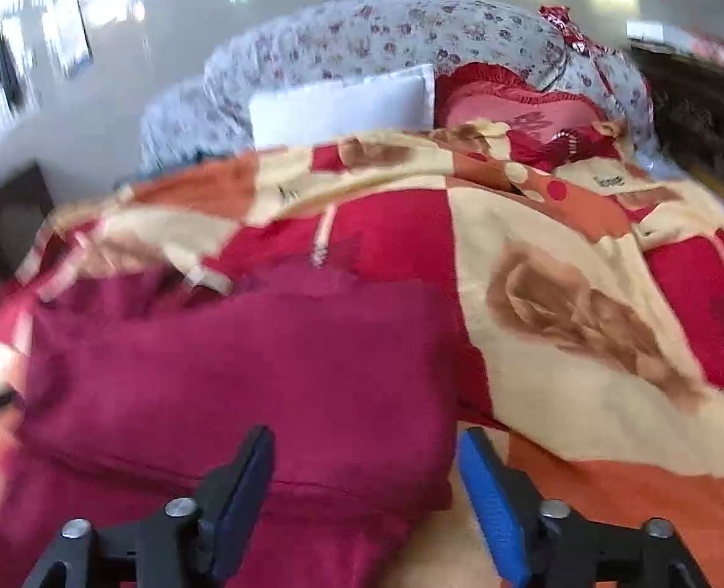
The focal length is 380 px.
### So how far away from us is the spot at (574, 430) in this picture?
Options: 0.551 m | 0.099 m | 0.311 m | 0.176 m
0.176 m

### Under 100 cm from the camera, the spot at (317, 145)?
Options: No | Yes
Yes

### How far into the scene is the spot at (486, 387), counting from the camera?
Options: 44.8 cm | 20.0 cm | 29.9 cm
20.0 cm

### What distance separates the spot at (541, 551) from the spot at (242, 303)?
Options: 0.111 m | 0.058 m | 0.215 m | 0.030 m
0.215 m

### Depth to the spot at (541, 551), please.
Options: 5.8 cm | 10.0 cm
5.8 cm

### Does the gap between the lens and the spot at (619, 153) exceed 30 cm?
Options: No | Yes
Yes

